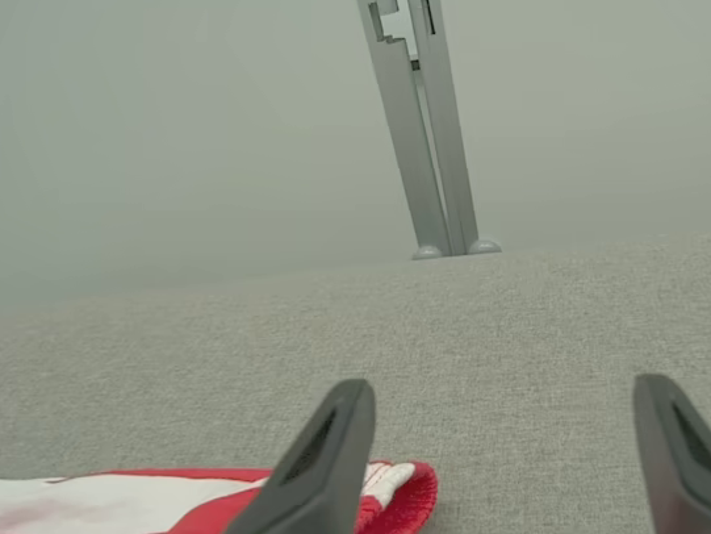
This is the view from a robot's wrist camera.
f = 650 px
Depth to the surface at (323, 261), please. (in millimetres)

828

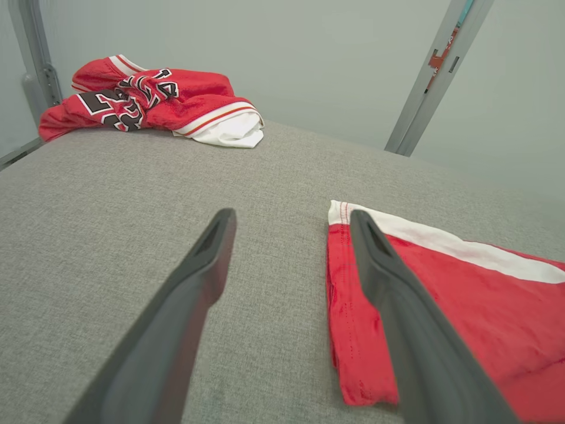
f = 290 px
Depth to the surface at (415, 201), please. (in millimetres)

347

